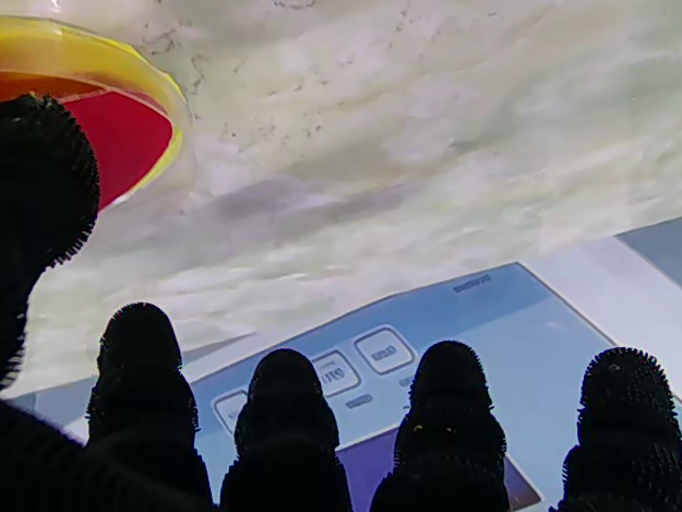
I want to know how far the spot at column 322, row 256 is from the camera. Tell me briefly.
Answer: Roughly 0.279 m.
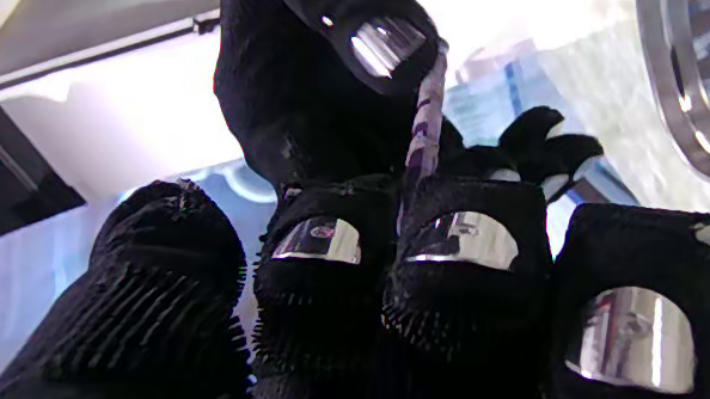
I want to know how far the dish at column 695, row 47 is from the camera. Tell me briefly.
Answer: Roughly 0.435 m.
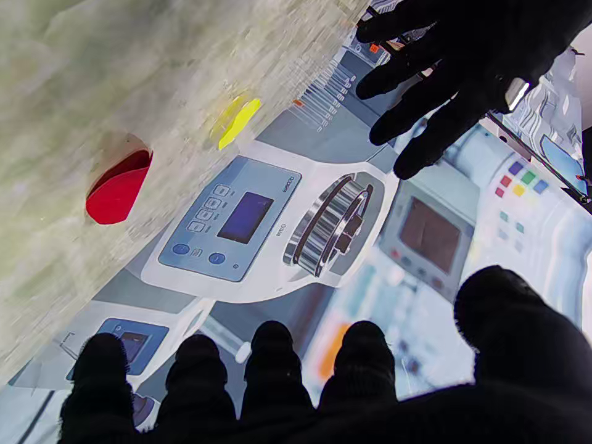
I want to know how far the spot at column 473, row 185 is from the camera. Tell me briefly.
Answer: Roughly 1.108 m.
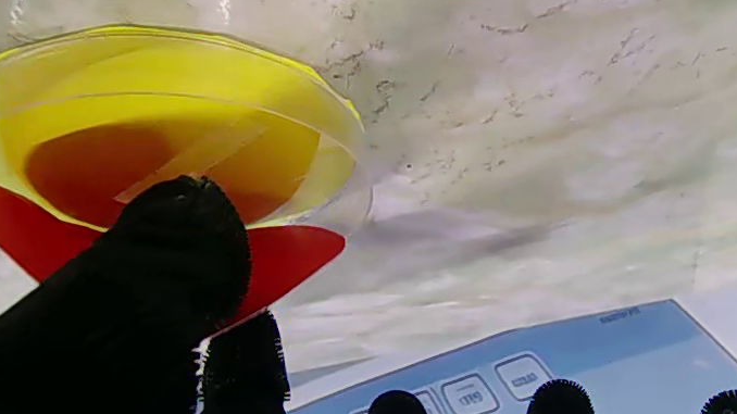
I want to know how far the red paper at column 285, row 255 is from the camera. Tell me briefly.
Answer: Roughly 0.130 m.
